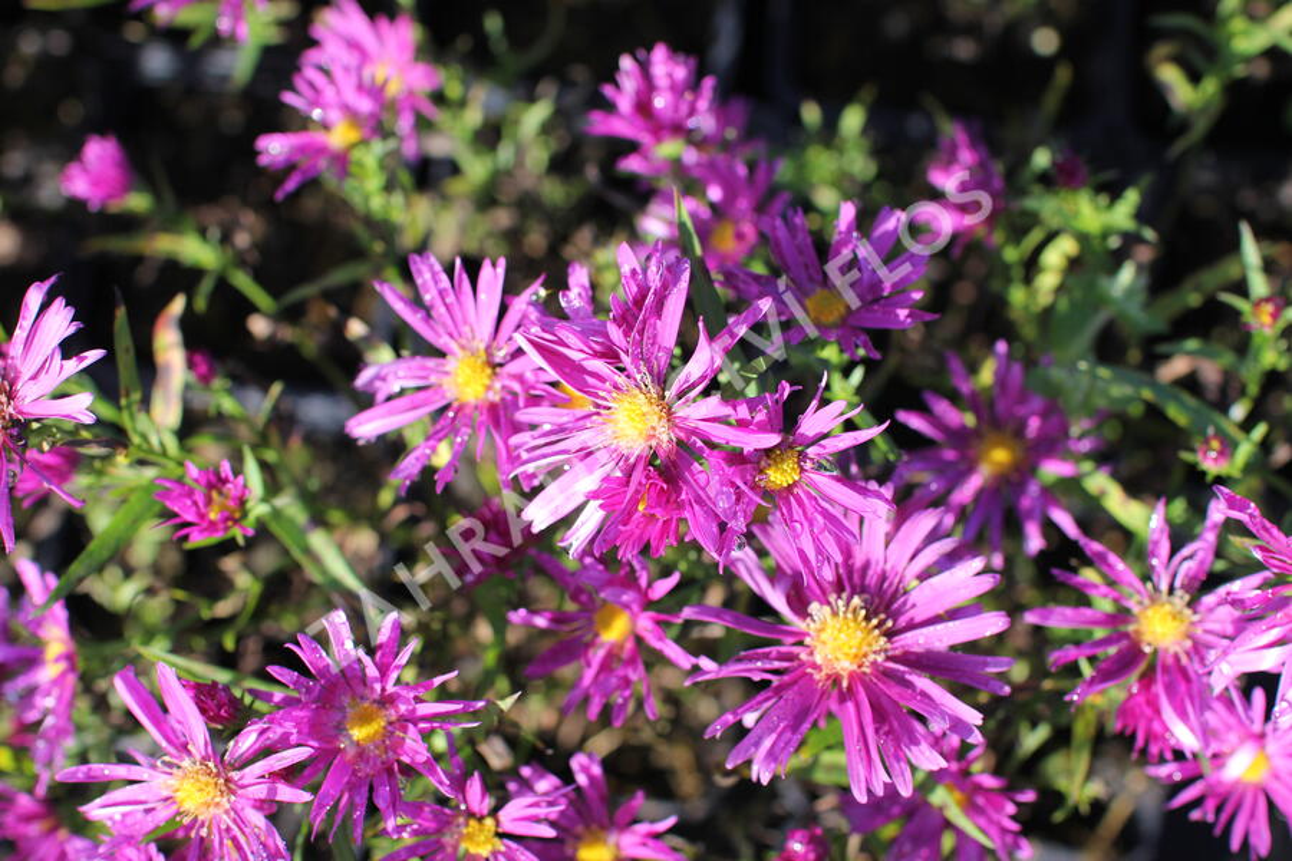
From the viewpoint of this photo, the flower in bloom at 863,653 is 182 millimeters away.
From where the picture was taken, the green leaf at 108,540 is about 180 millimeters away.
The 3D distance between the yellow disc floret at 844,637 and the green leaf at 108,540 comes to 90 millimeters.
